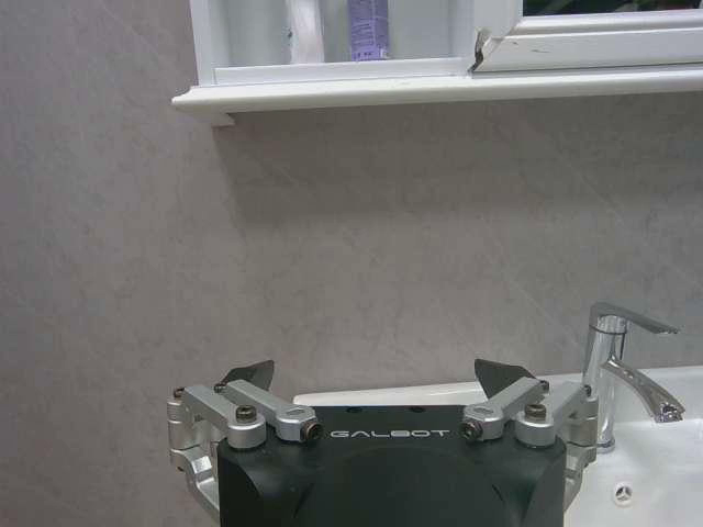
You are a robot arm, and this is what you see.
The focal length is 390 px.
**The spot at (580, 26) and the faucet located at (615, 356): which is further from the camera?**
That would be the faucet located at (615, 356).

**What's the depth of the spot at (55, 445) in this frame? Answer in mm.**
The depth is 535 millimetres.

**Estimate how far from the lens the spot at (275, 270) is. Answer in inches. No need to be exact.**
About 20 inches.

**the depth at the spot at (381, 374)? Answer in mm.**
I'd say 536 millimetres.

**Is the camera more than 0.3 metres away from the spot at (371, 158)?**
yep

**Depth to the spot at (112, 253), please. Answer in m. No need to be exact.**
The depth is 0.49 metres.

